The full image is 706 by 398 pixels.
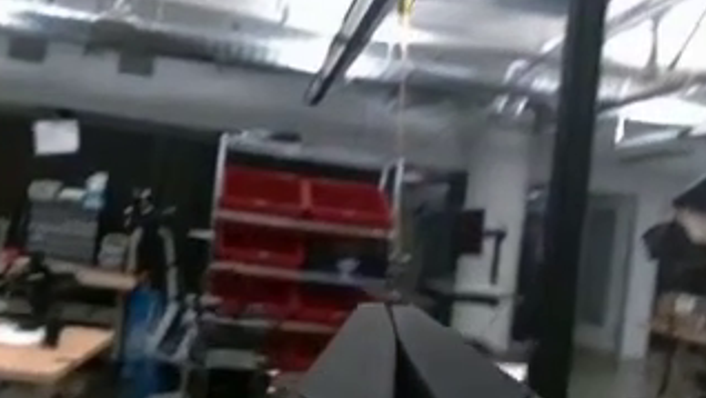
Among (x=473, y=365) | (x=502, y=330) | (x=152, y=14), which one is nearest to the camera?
(x=473, y=365)

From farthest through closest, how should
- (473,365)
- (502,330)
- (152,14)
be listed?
(152,14) → (502,330) → (473,365)

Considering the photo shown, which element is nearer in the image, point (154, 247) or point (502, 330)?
point (502, 330)

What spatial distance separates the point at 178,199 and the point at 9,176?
1177 mm

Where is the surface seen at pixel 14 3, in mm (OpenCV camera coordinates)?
(-2275, -1308, 4754)

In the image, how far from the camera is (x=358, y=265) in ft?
15.614

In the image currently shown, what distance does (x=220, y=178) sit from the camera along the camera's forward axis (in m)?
4.834

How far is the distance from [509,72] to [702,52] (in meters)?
1.170

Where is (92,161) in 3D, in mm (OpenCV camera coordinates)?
(-1843, -263, 5005)

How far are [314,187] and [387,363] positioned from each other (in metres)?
4.820

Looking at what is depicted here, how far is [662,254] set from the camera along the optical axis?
469.0cm

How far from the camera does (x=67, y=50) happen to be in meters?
5.064

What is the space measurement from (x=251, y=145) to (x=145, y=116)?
0.797 m

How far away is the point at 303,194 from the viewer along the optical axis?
16.009 ft

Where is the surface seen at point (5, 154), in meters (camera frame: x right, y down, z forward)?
(-2.425, -0.307, 4.917)

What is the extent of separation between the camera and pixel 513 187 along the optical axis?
15.623 ft

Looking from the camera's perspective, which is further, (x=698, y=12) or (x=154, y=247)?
(x=154, y=247)

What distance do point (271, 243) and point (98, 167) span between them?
1372 millimetres

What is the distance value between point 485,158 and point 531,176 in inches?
13.27

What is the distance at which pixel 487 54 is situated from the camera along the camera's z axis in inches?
195.71

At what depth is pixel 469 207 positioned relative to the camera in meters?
4.784

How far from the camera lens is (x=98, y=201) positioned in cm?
495.8

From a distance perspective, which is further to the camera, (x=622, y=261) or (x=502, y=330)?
(x=622, y=261)
